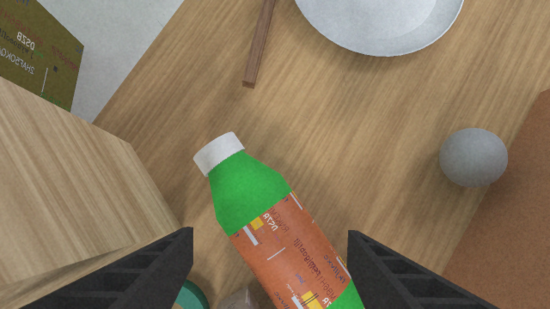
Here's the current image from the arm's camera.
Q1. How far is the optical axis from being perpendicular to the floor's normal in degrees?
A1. 80°

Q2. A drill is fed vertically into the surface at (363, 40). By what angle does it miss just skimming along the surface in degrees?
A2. 75°

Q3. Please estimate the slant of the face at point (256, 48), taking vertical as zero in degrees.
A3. 90°

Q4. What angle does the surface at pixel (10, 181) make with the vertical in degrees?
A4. 0°

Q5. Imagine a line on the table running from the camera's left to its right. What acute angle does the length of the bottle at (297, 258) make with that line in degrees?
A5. 54°

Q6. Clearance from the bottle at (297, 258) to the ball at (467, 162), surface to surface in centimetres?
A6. 9.2 cm

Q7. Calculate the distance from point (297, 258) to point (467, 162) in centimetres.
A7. 12.3 cm

